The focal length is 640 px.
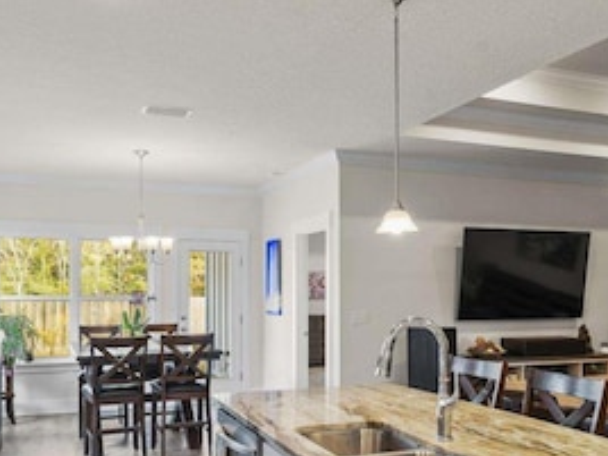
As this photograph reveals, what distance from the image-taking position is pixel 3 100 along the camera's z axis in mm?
4059

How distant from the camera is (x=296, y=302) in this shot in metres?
6.52

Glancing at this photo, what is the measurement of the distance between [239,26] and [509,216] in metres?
4.02

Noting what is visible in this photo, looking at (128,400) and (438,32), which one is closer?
(438,32)

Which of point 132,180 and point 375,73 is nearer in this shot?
point 375,73

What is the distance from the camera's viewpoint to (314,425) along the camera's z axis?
2358 mm

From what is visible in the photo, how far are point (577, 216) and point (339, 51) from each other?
4.20 m

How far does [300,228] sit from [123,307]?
2379 mm

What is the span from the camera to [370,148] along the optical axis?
548 cm

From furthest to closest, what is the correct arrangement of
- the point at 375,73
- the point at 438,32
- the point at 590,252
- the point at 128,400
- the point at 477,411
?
the point at 590,252 > the point at 128,400 > the point at 375,73 > the point at 438,32 > the point at 477,411

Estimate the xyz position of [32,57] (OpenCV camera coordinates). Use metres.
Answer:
(-1.40, -0.87, 3.33)

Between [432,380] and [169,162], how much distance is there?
3.11m

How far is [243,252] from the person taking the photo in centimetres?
759

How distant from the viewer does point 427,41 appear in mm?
3177

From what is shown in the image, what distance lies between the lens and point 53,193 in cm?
694

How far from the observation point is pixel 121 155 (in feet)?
18.8

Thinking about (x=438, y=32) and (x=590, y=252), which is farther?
(x=590, y=252)

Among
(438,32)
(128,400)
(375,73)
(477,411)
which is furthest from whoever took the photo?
(128,400)

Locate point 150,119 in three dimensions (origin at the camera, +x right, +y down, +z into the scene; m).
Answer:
(-1.07, -0.75, 4.51)

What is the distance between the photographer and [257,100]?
13.5ft

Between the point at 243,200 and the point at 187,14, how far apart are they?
16.0 feet

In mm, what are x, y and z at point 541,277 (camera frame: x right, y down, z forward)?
(2255, 491, 6163)

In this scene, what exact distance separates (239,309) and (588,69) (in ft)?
14.7
